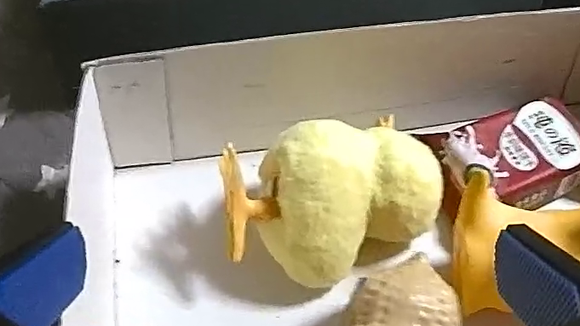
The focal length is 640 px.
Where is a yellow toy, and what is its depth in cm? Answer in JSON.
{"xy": [338, 183], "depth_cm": 23.6}
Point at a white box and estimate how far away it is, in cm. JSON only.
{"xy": [163, 322], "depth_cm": 24.5}
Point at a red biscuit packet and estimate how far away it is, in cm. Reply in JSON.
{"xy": [536, 152], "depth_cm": 27.7}
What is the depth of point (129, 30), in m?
0.314
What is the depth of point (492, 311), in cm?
24.2
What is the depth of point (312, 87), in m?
0.295
